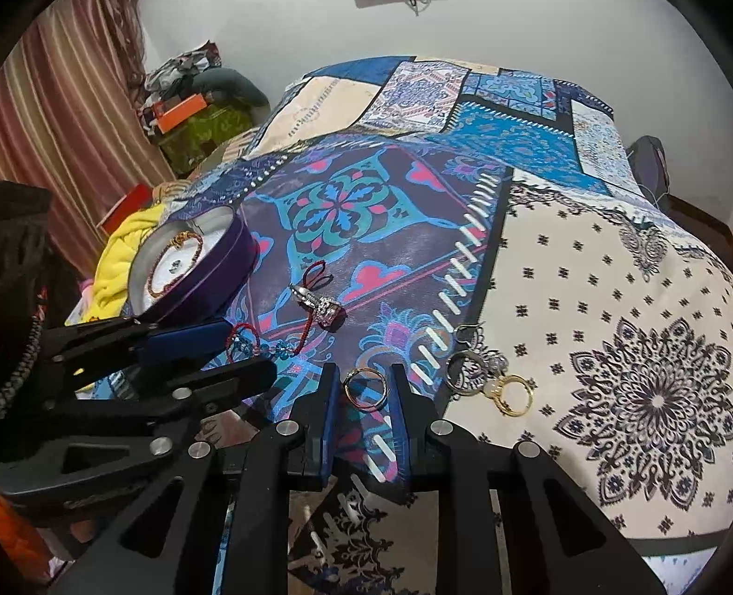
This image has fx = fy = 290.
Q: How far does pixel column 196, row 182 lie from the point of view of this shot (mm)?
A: 385 millimetres
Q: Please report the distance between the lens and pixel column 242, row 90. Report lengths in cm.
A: 118.7 centimetres
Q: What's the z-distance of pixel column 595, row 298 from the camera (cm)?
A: 12.3 centimetres
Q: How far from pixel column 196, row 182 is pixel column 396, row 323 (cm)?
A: 43.0 centimetres
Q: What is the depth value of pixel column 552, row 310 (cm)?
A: 13.0 centimetres
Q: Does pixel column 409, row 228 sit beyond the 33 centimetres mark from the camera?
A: no
